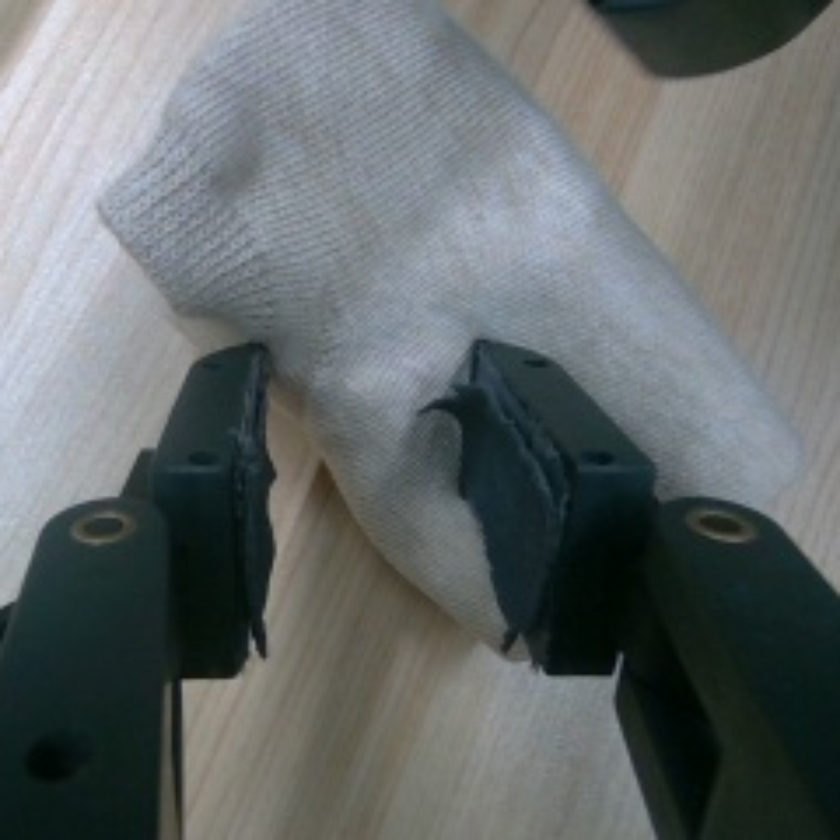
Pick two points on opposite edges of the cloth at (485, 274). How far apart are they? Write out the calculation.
True size ≈ 4.9 cm
Opposite edges: (307, 425), (599, 179)
Size in the image = √((599 - 307)² + (425 - 179)²) = 382 px
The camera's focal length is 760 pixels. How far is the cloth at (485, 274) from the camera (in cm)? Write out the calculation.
Distance from the camera = focal length × true size / size in the image = 760 × 4.9 / 382 = 9.7 cm
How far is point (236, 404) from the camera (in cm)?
8.6
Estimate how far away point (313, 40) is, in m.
0.09
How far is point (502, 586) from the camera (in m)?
0.09
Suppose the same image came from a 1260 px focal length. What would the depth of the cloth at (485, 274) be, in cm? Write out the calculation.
Distance from the camera = focal length × true size / size in the image = 1260 × 4.9 / 382 = 16.2 cm
